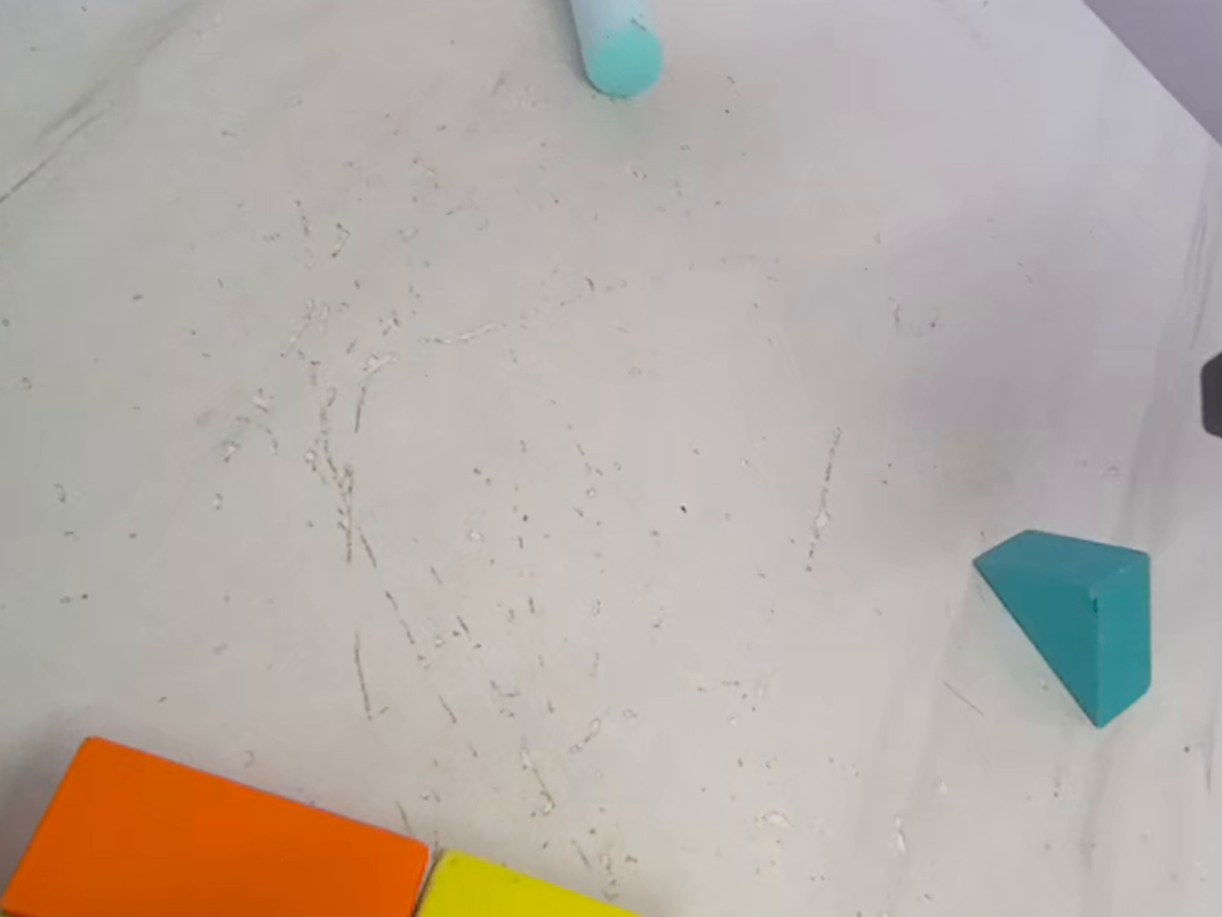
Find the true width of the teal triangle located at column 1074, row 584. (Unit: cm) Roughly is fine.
Just about 5 centimeters.

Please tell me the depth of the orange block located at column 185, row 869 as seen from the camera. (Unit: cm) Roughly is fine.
The depth is 19 centimeters.

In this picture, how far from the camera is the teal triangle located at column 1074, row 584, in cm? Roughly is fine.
Approximately 32 centimeters.

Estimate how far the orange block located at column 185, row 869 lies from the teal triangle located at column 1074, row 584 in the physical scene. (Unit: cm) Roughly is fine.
Best guess: 23 centimeters.

